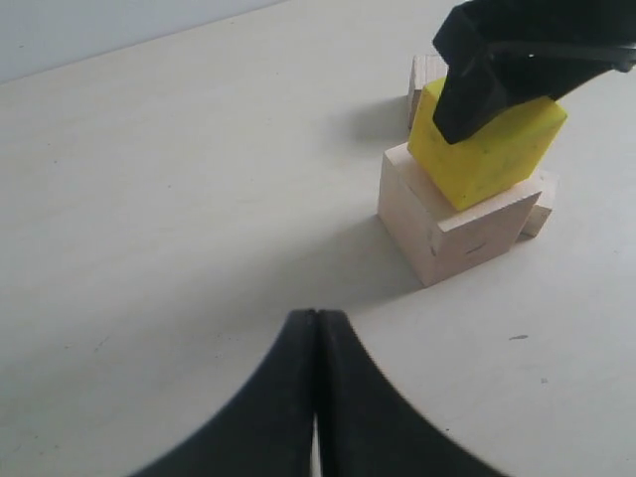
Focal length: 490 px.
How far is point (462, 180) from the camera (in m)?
0.29
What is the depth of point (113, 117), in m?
0.51
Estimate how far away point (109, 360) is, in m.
0.36
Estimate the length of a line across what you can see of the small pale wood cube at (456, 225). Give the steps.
Physical span ≈ 11.1 cm
Opposite edges: (377, 205), (516, 240)
Span in the image = √((516 - 377)² + (240 - 205)²) = 143 px
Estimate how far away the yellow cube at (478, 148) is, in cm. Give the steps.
Physical span ≈ 8.1 cm
Opposite edges: (409, 136), (539, 160)
Span in the image = √((539 - 409)² + (160 - 136)²) = 132 px
Distance from the camera = focal length · physical span / span in the image = 490 · 8.1 / 132 = 30.1 cm
